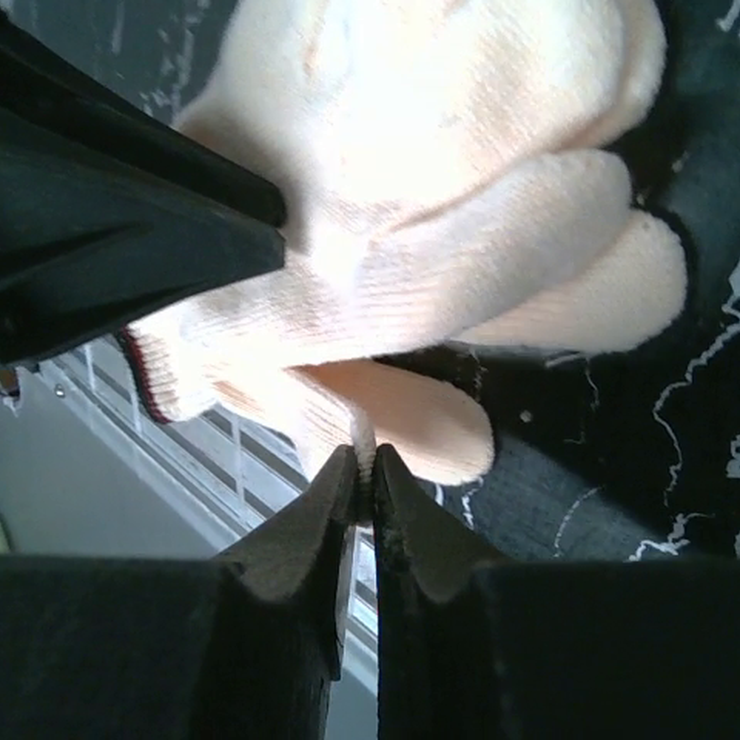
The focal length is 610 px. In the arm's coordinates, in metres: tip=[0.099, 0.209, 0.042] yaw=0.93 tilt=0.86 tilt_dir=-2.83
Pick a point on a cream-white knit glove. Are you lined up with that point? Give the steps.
Cream-white knit glove: pixel (426, 131)
Going straight down, the gripper lands at: (418, 428)
Gap right in the image ≈ 0.005 m
Gap up in the image ≈ 0.075 m
Image right, in the arm's axes = (cos(yaw), sin(yaw)) = (cos(0.93), sin(0.93)) = (0.598, 0.802)
Image up, in the arm's axes = (-sin(yaw), cos(yaw)) = (-0.802, 0.598)
Move = gap right × image right + gap up × image up = 0.005 × (0.598, 0.802) + 0.075 × (-0.802, 0.598) = (-0.057, 0.049) m
New position = tip + move = (0.099, 0.209) + (-0.057, 0.049) = (0.042, 0.258) m
Distance to move = √((-0.057)² + 0.049²) = 0.075 m
Lined up (within 0.02 m)? 0.075 ≥ 0.02, so no
